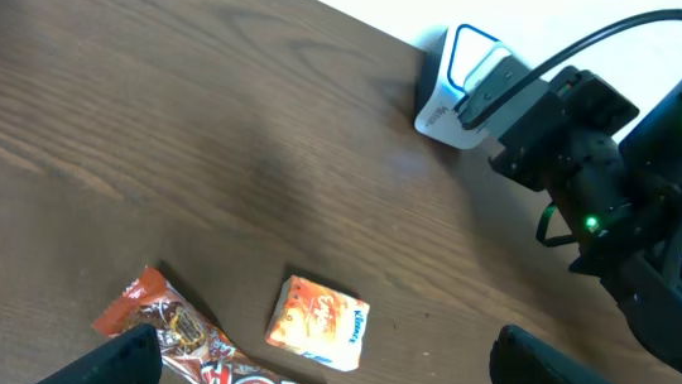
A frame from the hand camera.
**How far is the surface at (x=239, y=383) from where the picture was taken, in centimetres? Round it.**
About 28 centimetres.

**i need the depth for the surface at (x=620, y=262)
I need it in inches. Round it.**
Roughly 11 inches from the viewpoint.

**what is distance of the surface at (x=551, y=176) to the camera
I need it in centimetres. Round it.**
Maybe 33 centimetres.

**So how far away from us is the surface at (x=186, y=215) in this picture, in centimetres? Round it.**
It's about 34 centimetres away.

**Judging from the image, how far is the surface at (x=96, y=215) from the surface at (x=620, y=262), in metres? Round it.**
roughly 0.37 metres

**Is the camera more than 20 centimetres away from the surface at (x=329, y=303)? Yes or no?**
yes

